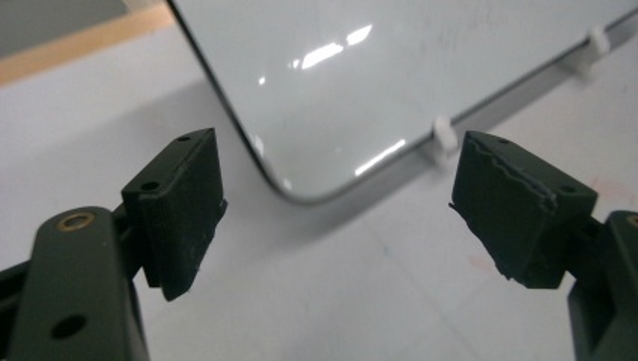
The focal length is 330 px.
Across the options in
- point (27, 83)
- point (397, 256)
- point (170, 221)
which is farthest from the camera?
point (27, 83)

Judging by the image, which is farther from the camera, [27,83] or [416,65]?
[27,83]

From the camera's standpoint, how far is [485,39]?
23.0 centimetres

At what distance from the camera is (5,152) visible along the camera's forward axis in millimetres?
267

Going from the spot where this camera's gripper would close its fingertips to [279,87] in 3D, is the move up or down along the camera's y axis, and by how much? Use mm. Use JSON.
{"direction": "up", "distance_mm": 48}

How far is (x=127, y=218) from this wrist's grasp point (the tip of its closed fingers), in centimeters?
6.0

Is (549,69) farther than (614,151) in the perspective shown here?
Yes

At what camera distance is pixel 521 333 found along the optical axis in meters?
0.18

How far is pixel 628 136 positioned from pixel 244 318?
0.31 m

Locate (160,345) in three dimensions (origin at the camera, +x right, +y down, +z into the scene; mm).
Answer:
(-88, 92, 180)

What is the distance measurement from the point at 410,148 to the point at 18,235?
0.893 feet

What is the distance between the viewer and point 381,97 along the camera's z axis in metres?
0.20

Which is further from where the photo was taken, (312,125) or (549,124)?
(549,124)

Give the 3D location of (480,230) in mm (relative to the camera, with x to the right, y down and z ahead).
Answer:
(45, 14, 91)

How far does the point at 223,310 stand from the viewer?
190 millimetres

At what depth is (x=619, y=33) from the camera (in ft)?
1.04

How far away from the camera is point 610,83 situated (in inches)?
10.98

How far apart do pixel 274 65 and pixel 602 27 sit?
0.917 feet

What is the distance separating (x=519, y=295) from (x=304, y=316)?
12.5cm

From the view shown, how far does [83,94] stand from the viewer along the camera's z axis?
30.4cm

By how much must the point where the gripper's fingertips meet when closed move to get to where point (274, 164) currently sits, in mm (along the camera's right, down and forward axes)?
(-30, -4, 76)

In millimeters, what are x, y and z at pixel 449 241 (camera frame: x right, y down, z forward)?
(83, 39, 207)

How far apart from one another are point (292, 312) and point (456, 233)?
11.4 cm

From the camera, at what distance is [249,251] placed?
21.0 cm

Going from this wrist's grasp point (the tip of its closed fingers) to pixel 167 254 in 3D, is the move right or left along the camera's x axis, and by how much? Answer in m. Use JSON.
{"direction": "left", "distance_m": 0.039}

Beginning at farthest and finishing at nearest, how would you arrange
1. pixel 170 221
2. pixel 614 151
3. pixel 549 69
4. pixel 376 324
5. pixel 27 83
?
pixel 27 83 > pixel 549 69 > pixel 614 151 > pixel 376 324 > pixel 170 221

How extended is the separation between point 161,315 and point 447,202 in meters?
0.19
